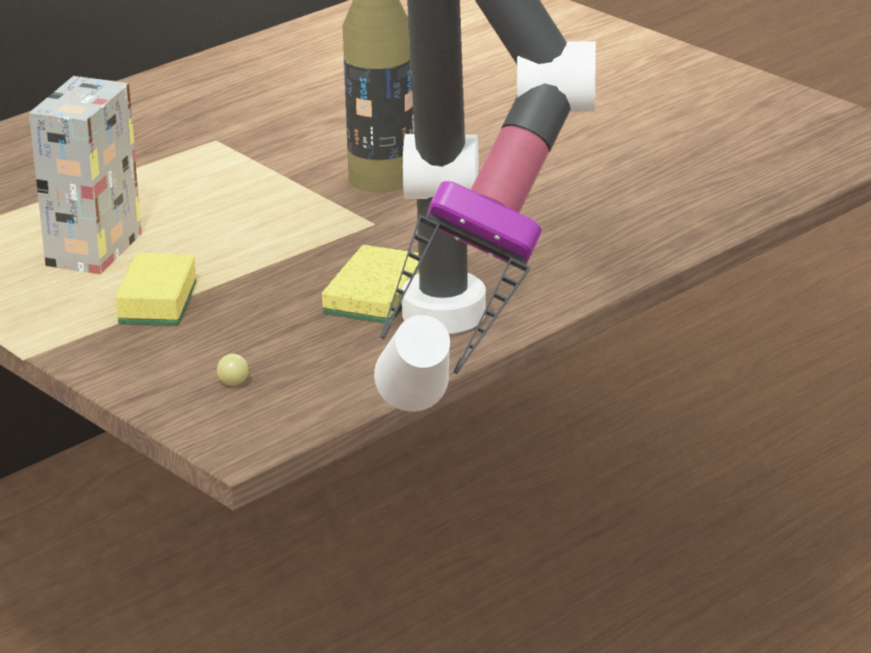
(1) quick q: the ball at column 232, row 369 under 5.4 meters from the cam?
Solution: Yes
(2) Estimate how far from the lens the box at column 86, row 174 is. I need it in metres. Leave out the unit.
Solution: 2.60
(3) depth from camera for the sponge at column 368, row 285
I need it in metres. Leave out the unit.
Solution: 2.57
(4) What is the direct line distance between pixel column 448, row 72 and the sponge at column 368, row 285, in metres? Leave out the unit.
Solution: 0.29
